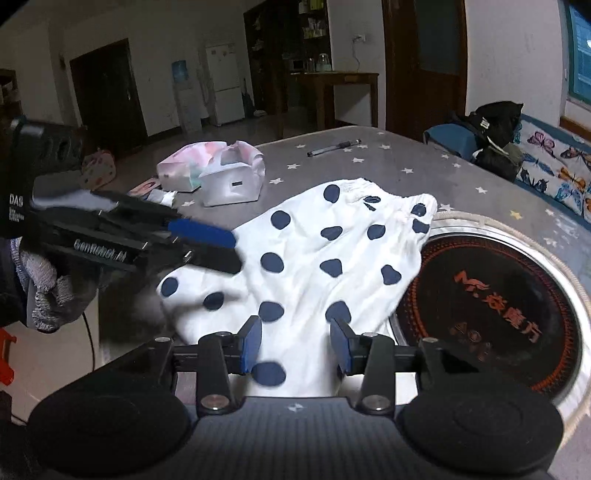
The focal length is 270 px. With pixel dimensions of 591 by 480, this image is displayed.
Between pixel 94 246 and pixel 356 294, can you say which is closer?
pixel 94 246

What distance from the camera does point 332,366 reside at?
0.164 metres

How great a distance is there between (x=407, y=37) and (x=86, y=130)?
4.547 m

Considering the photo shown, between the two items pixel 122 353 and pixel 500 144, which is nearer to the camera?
pixel 122 353

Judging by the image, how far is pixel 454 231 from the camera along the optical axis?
1.018ft

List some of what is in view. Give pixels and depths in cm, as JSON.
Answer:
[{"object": "polka-dot garment", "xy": [314, 266], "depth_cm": 22.9}, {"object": "star-patterned table", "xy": [388, 162], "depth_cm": 49.1}, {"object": "round inset burner", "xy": [499, 295], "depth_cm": 22.4}]

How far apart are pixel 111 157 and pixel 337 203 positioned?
11.500 feet

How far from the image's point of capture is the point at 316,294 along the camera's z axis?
8.09 inches

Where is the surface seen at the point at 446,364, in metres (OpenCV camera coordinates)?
(0.049, 0.035, 0.074)

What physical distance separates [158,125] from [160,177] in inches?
174.95

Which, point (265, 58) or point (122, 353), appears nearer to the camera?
point (122, 353)

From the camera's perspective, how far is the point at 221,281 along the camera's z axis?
0.759ft

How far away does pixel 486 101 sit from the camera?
57.60 inches

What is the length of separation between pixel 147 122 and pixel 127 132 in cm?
38.9

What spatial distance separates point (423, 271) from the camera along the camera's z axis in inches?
10.38

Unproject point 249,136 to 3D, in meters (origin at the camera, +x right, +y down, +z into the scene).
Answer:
(-0.599, -1.554, 3.306)

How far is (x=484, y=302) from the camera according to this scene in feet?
0.725

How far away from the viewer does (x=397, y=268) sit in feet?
0.730
